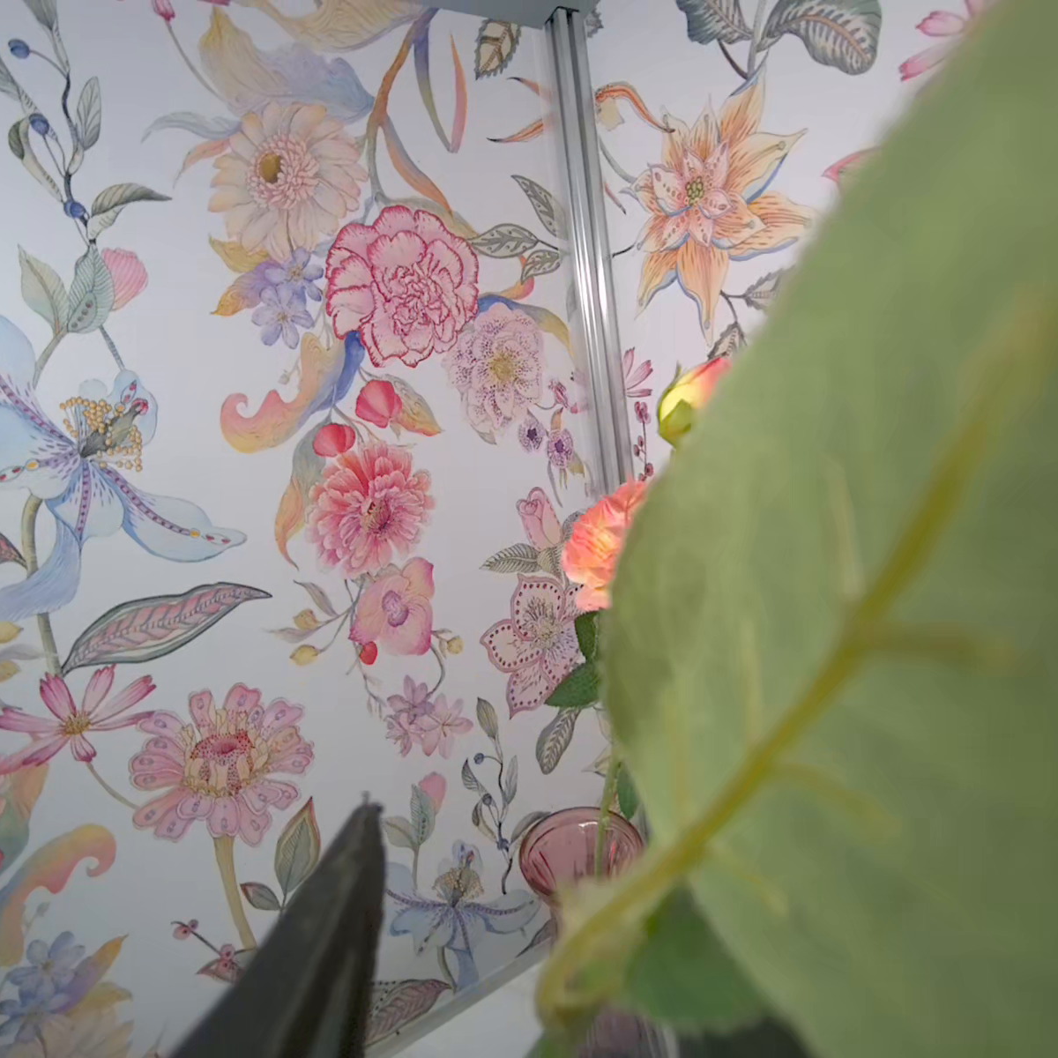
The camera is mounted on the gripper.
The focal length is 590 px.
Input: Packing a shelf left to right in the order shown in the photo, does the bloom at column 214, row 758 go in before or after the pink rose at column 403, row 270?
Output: Before
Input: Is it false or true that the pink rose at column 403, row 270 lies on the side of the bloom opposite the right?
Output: False
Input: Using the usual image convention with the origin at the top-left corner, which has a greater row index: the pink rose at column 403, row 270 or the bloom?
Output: The bloom
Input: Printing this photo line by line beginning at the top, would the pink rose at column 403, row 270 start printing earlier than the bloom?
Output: Yes
